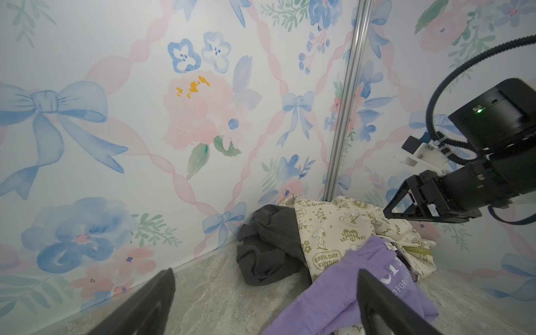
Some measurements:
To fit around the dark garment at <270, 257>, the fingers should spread 6 inches.
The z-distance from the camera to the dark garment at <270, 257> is 17 inches.
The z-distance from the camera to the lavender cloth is 14 inches.
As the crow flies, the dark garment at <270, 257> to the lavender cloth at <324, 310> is 6 inches.
